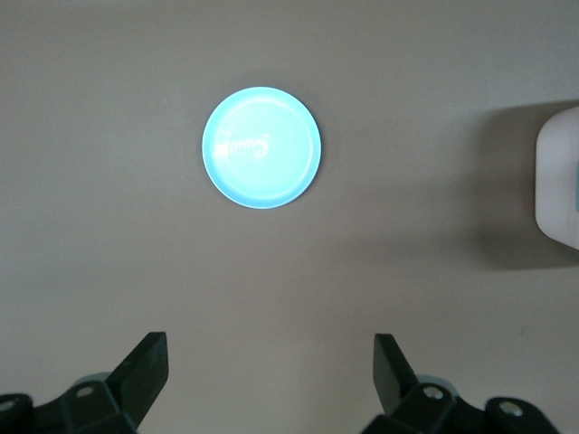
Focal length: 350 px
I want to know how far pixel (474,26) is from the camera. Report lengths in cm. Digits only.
51.3
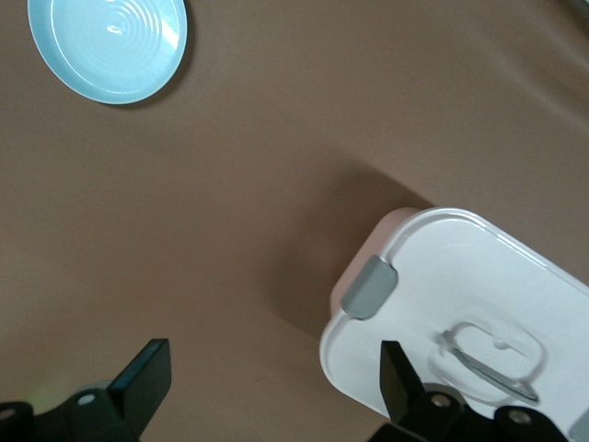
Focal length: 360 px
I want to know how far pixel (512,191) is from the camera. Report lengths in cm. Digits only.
49.4
